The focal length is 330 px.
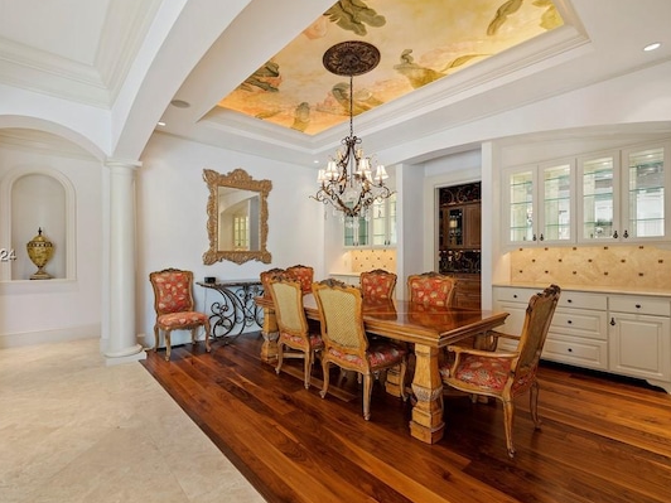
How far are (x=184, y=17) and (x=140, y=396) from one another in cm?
294

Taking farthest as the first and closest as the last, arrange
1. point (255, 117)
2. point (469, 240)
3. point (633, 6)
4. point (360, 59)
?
1. point (469, 240)
2. point (255, 117)
3. point (360, 59)
4. point (633, 6)

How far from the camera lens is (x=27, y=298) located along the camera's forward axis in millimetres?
4398

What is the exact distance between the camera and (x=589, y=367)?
11.6 feet

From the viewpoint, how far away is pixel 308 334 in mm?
3122

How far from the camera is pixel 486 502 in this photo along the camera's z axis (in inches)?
66.6

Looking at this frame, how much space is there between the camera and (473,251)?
17.8 feet

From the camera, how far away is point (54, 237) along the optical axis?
4.82m

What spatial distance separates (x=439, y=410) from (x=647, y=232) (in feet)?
10.0

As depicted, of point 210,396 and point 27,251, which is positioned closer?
point 210,396

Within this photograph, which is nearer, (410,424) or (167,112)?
(410,424)

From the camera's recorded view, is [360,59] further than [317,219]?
No

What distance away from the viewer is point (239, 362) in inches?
149

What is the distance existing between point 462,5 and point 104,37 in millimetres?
2845

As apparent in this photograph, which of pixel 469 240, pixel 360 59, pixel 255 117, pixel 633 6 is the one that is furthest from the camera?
pixel 469 240

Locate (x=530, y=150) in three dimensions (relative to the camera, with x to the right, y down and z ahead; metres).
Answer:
(2.46, -1.27, 4.35)

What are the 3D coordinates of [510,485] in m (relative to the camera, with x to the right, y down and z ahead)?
(0.94, 1.27, 1.81)

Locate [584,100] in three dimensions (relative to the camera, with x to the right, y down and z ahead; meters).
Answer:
(2.38, -1.45, 3.33)

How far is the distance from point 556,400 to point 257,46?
12.3 ft

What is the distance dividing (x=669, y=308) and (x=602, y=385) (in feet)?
2.95

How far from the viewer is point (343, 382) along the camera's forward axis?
3231 millimetres

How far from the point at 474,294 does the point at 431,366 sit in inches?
133

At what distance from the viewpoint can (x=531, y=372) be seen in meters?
2.32
